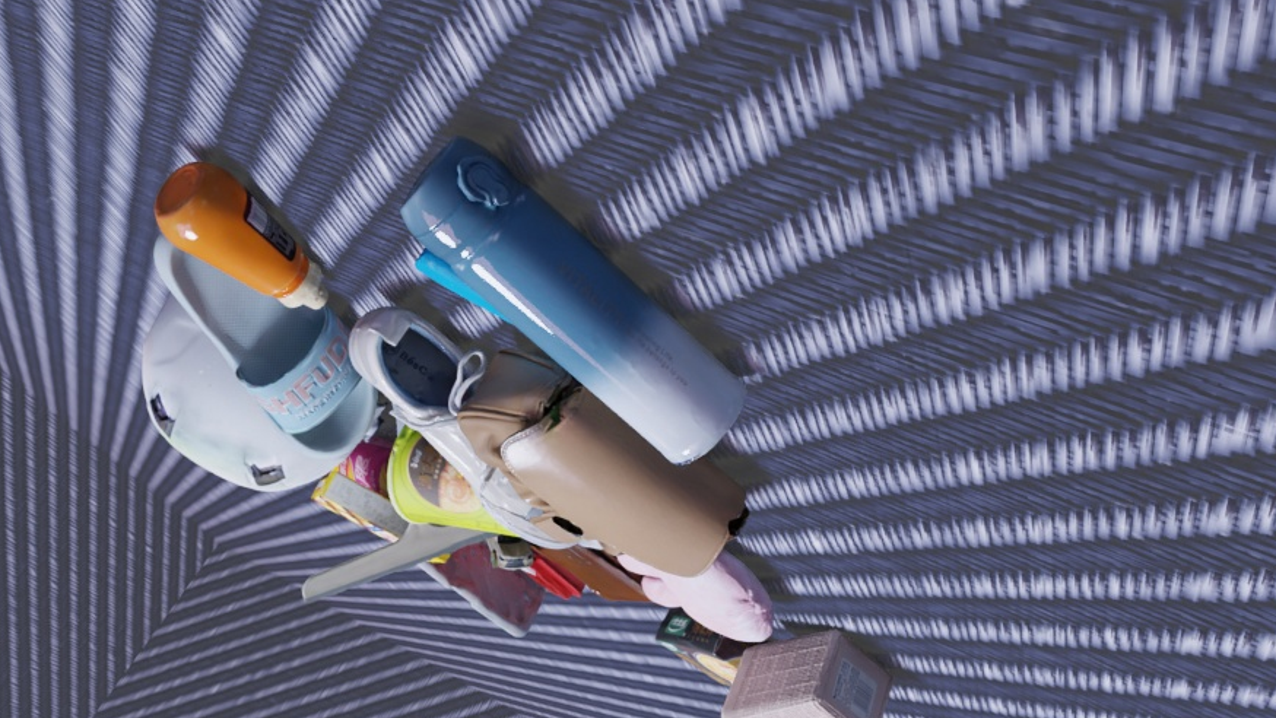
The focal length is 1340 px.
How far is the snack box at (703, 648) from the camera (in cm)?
130.9
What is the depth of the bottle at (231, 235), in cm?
100.6
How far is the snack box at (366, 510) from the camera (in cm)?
133.5
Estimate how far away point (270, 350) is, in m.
1.054
